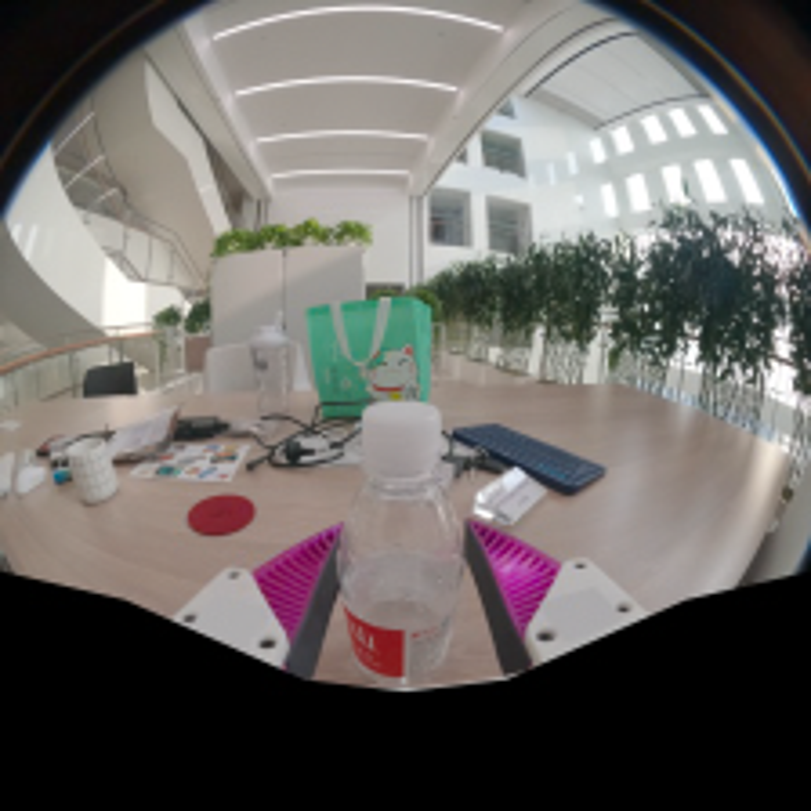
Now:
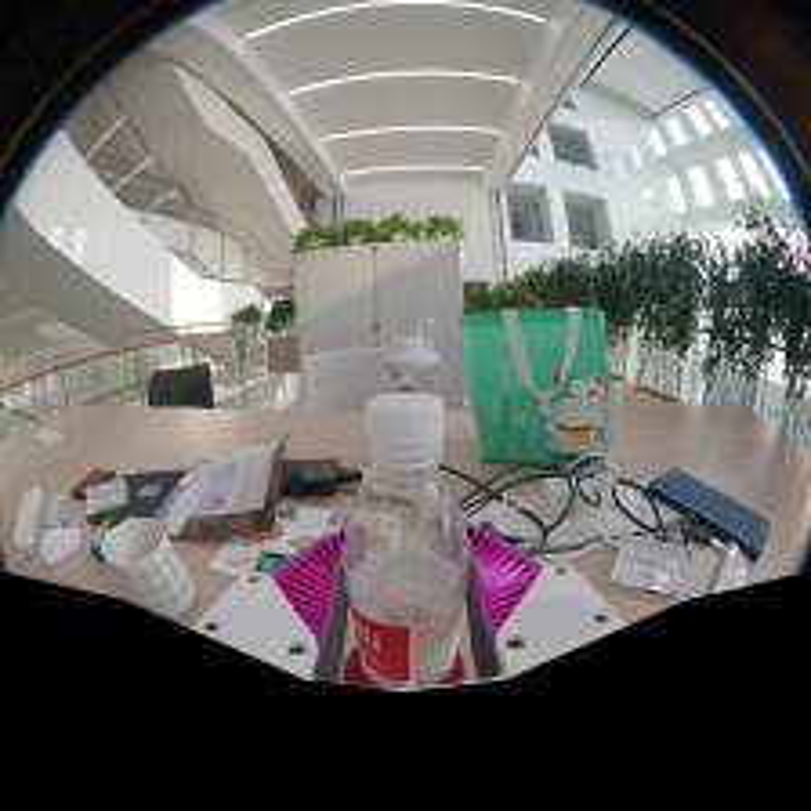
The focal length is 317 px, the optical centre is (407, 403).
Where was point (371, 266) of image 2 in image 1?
[281, 269]
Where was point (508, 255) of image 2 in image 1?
[425, 258]
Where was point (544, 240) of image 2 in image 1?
[463, 244]
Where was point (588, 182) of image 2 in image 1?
[515, 189]
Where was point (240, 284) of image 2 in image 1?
[164, 285]
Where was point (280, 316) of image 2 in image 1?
[197, 318]
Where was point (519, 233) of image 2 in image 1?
[439, 237]
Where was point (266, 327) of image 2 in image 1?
[184, 328]
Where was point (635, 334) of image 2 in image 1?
[538, 331]
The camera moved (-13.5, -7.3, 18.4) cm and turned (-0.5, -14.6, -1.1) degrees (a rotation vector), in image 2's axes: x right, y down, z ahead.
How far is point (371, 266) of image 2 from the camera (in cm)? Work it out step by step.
Match in image 1: (281, 269)
Lens distortion: too large to triangulate
Estimated depth ≈ 252.6 cm
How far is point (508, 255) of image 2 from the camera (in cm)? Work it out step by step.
Match in image 1: (425, 258)
Lens distortion: too large to triangulate
Estimated depth ≈ 626.5 cm
